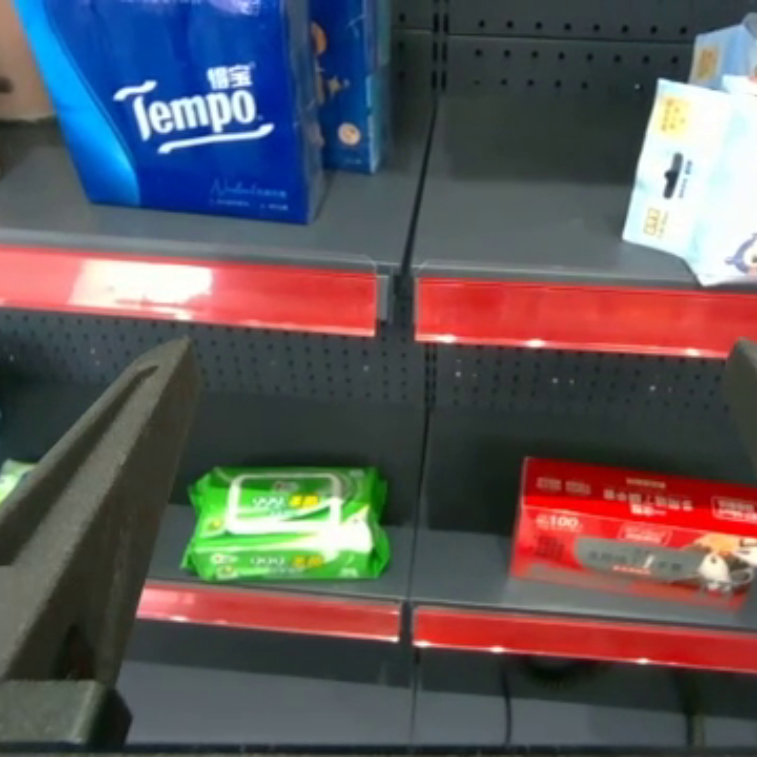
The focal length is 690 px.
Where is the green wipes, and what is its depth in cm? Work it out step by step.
Pixel: (284, 524)
Opposite edges: (194, 524), (379, 524)
Apparent size = 379 - 194 = 185 px
True size ≈ 17.9 cm
Distance from the camera = focal length × true size / apparent size = 690 × 17.9 / 185 = 66.8 cm
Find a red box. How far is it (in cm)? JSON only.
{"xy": [646, 533], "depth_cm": 63.6}
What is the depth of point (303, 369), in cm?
85.1
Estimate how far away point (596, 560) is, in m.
0.671
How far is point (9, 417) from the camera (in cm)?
83.4
